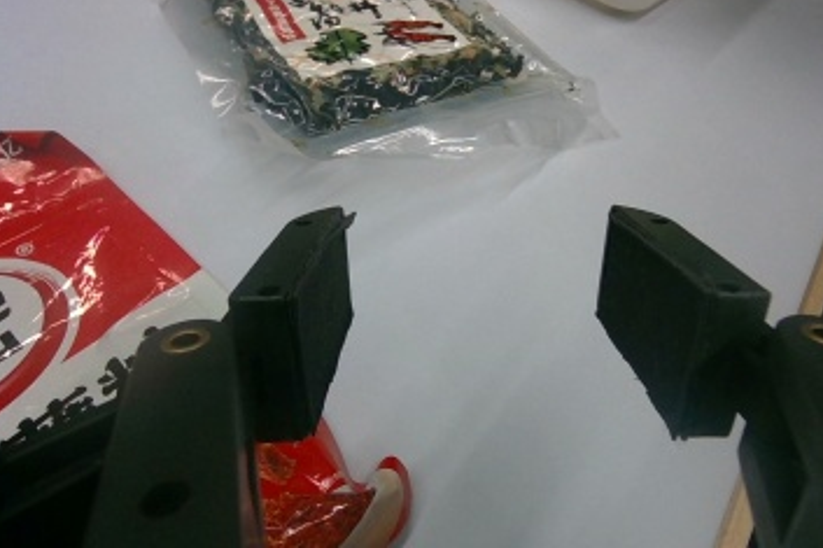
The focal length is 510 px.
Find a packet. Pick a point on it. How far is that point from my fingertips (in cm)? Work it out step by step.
Where the fingertips would meet: at (467, 246), depth ≈ 10.8 cm
Packet: at (374, 71), depth ≈ 24.8 cm
Forward = object depth - fingertip depth = 24.8 - 10.8 = 14.0 cm
Right of the fingertips ≈ -4.0 cm
Down from the fingertips ≈ -9.3 cm
Total distance = √(forward² + right² + down²) = √(14.0² + (-4.0)² + (-9.3)²) = 17.3 cm
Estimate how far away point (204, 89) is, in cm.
24.9
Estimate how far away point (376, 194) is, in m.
0.22
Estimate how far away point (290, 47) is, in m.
0.25
